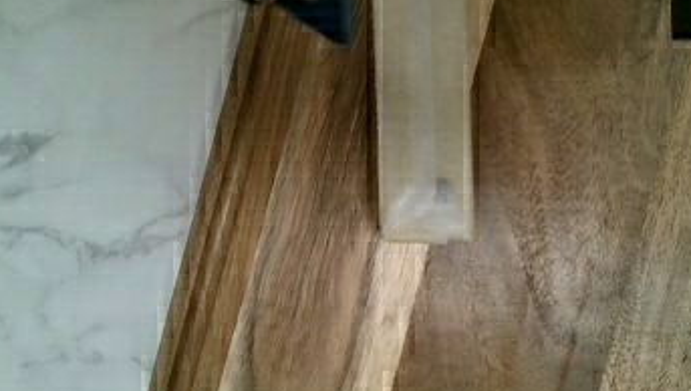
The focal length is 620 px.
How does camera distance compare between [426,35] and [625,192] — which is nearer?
[426,35]

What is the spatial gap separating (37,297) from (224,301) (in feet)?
0.29

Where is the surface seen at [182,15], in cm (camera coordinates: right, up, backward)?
(-6.8, 7.6, -26.7)

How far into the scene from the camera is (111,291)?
0.877ft

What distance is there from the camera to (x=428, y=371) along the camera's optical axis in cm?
23.3

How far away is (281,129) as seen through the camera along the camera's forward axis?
0.24 m

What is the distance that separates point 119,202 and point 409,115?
0.445ft

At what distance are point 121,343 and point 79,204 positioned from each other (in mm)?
61

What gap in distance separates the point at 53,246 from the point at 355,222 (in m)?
0.13

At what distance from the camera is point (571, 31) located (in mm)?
227

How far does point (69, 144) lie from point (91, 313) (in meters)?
0.07

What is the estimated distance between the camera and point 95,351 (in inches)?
10.52

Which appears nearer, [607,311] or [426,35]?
[426,35]

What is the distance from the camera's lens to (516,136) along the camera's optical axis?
229 mm

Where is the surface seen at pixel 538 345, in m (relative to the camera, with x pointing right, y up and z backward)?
(0.072, -0.056, -0.227)

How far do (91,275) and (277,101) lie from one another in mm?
109

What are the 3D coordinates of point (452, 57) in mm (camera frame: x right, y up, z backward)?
(35, 45, -200)

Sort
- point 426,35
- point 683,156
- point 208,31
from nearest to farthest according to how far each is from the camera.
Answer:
point 426,35
point 683,156
point 208,31

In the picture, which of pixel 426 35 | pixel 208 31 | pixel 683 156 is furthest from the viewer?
pixel 208 31

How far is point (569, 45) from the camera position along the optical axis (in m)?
0.23

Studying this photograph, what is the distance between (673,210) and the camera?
0.725 ft

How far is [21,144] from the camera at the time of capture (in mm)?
275

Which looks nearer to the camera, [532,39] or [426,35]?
[426,35]
